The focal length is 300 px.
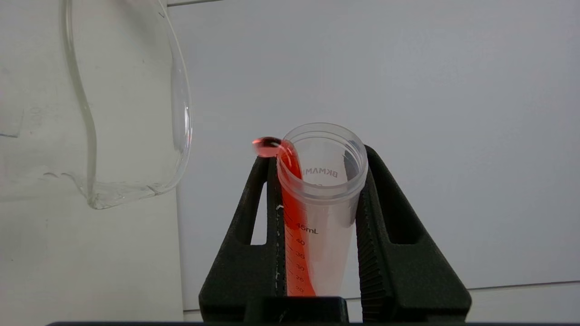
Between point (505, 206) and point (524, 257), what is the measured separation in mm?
64

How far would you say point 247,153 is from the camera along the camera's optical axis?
1.220 ft

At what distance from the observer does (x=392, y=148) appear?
36.5 centimetres

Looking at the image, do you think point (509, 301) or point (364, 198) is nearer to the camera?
point (364, 198)

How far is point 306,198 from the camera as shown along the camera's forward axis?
0.10 m

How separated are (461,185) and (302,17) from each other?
29.3cm

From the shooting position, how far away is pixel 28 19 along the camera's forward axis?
0.18 meters

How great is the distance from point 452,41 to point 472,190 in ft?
0.63

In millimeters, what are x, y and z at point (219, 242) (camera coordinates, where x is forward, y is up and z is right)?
(364, -94, -90)

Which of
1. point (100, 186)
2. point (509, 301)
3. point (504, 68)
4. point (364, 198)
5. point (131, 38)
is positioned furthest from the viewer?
point (504, 68)

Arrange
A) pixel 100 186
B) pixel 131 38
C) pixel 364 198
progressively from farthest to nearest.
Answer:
1. pixel 131 38
2. pixel 100 186
3. pixel 364 198

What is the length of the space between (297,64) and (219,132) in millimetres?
133

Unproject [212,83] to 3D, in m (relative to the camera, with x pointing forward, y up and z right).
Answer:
(0.381, 0.107, -0.104)

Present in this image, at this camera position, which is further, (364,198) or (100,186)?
(100,186)

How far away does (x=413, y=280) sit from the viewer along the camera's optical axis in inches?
2.81

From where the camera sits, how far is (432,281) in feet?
0.23

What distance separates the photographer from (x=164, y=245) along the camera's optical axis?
319 millimetres

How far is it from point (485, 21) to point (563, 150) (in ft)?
0.61

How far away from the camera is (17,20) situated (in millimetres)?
172

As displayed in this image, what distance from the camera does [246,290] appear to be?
0.07 m

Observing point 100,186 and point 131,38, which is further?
point 131,38

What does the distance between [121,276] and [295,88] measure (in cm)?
27.4

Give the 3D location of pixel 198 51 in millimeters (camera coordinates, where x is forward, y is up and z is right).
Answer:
(386, 151, -123)
